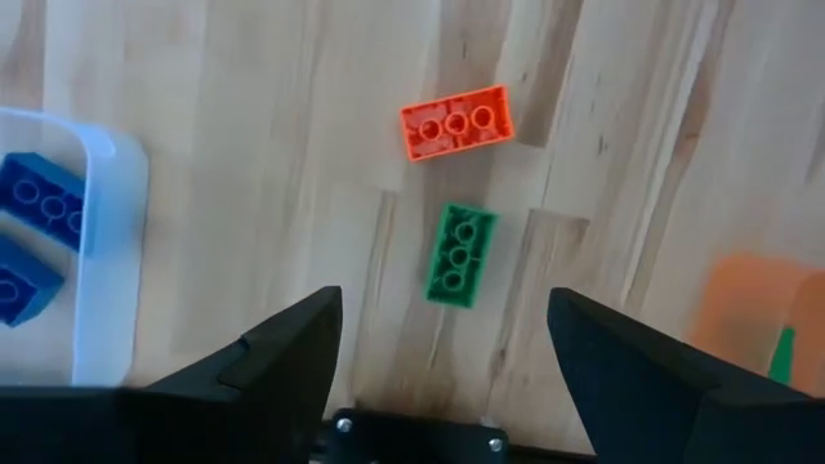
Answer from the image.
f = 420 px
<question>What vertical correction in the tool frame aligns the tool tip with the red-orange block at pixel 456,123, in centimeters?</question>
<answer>Up 3.3 centimetres.</answer>
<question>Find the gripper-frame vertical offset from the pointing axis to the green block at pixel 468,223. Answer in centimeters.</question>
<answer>Down 2.6 centimetres.</answer>
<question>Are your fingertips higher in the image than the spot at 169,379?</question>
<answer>Yes.</answer>
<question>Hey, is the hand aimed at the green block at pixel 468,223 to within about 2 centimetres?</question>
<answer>No.</answer>
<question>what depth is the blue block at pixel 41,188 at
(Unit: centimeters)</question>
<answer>23.7 centimetres.</answer>
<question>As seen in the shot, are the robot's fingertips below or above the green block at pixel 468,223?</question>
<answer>Below.</answer>
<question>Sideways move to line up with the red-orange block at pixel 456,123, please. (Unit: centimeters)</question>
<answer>Right 1.4 centimetres.</answer>
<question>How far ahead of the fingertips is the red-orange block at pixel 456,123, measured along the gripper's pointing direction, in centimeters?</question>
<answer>16.5 centimetres.</answer>
